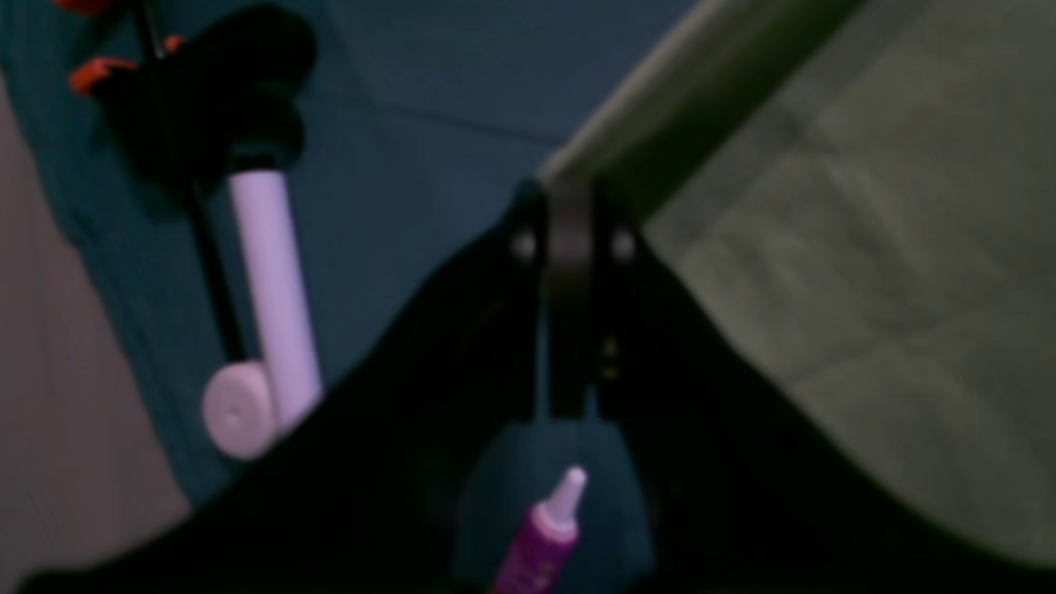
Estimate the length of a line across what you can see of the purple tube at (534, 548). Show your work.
Actual size ≈ 1.6 cm
Edges: (515, 538), (565, 564)
Size in the image = √((565 − 515)² + (564 − 538)²) = 56 px
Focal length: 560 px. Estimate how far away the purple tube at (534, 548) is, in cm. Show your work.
Depth = focal length × actual size / size in the image = 560 × 1.6 / 56 = 16.0 cm
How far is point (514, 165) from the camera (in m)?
0.159
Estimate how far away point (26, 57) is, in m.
0.267
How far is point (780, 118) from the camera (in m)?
0.131
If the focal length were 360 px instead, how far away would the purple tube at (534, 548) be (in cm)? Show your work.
Depth = focal length × actual size / size in the image = 360 × 1.6 / 56 = 10.3 cm
